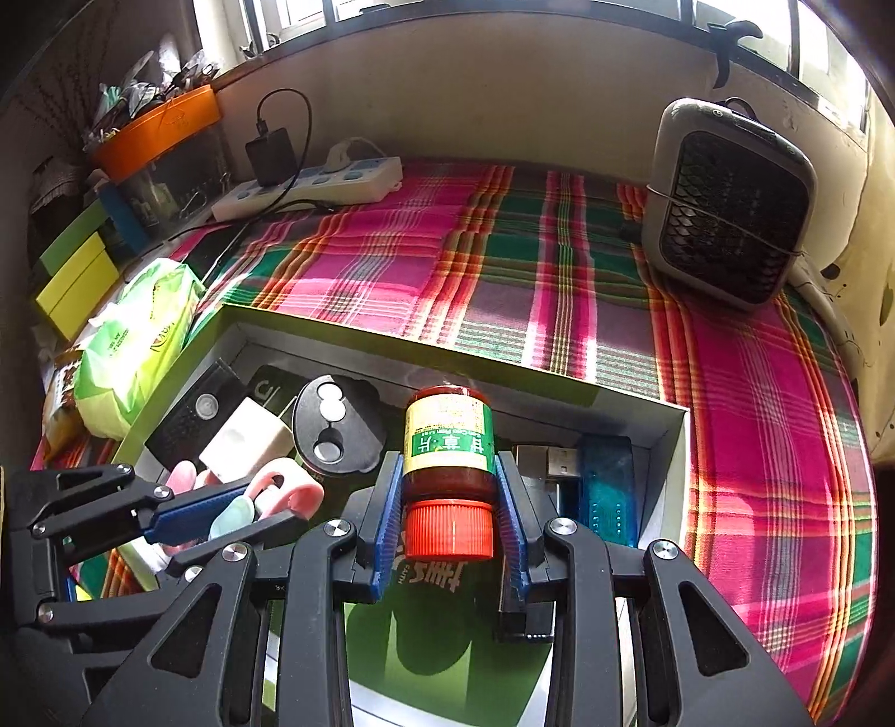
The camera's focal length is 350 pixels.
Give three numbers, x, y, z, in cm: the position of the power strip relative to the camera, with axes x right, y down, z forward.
-7.4, -18.7, 28.6
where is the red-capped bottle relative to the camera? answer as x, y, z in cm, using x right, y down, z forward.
0.1, 3.2, 9.6
